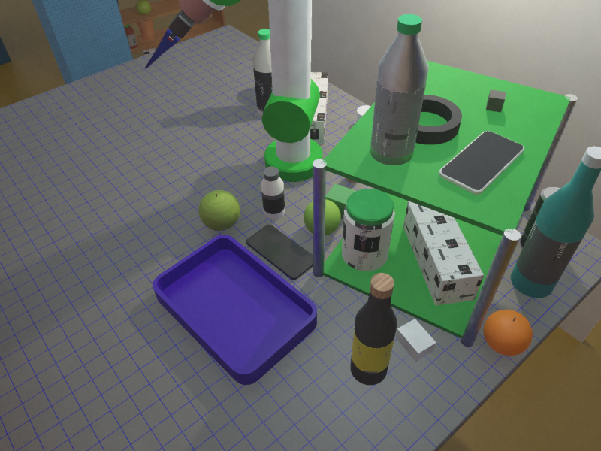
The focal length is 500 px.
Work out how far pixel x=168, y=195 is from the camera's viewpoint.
Along the camera's viewing axis, pixel x=168, y=195 is 44.0 inches out.

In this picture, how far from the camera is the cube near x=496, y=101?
The cube near x=496, y=101 appears at a camera distance of 32.9 inches.

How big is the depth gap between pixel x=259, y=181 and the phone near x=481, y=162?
The difference in camera distance, pixel x=259, y=181 minus the phone near x=481, y=162, is 15.7 inches.

